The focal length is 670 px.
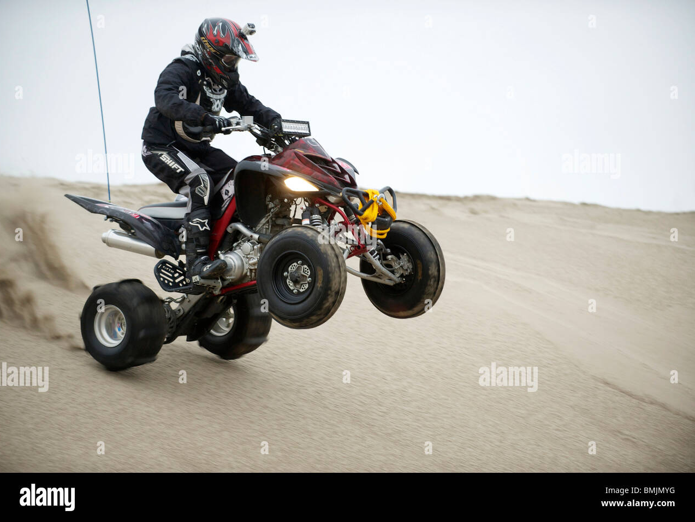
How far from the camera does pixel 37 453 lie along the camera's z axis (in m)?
4.54

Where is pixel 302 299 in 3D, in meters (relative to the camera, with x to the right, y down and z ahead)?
(-0.31, 0.26, 4.63)

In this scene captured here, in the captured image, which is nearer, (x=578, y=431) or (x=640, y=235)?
(x=578, y=431)

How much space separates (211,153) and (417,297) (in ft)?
7.35

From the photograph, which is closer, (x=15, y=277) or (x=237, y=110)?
(x=237, y=110)

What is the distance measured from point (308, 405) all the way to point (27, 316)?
10.2 feet

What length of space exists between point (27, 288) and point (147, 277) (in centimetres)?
211

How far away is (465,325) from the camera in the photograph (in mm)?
8860

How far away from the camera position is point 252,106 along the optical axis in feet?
20.1

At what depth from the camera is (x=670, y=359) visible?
922 cm

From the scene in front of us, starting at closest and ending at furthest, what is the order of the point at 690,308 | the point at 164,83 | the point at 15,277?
the point at 164,83 → the point at 15,277 → the point at 690,308

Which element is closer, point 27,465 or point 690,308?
point 27,465

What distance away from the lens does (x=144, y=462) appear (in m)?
4.64

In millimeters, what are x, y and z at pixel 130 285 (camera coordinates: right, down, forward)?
(-1881, 213, 5808)

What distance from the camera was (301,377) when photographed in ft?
22.3

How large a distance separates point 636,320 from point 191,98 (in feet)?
26.3

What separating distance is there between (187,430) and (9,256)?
4.02 m

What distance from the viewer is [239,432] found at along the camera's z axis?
532 cm

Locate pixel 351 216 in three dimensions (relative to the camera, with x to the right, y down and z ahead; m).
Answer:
(0.03, -0.33, 5.00)

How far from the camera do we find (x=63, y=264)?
329 inches

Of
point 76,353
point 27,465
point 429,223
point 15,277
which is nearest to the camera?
point 27,465

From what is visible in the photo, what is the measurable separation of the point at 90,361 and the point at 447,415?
11.0 feet

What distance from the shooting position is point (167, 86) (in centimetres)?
528
